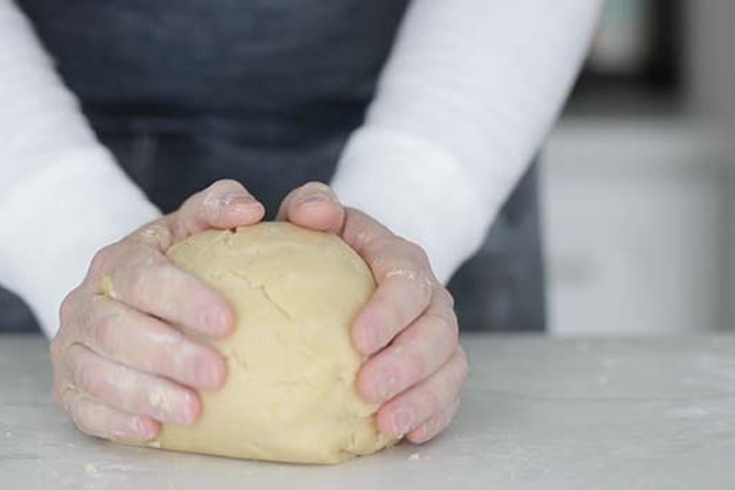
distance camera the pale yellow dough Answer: Close to 1.23 m.
